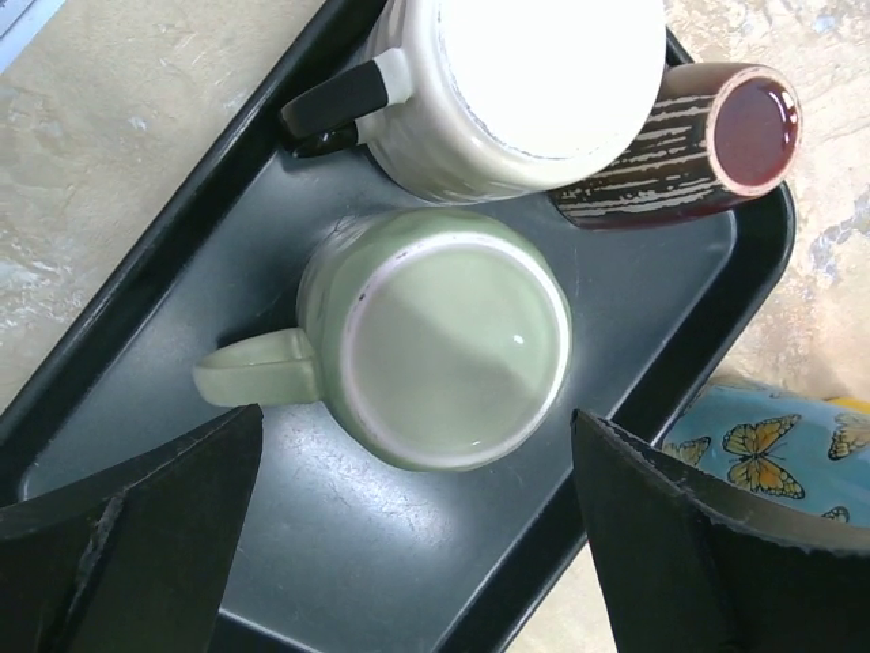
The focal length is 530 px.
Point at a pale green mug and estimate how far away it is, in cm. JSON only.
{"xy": [430, 340], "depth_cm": 14.8}
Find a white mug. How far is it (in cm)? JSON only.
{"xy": [479, 101], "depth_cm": 14.7}
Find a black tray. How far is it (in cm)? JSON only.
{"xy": [363, 554], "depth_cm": 25.6}
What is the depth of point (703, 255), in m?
0.282
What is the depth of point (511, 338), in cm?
15.3
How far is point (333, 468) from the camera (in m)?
0.245
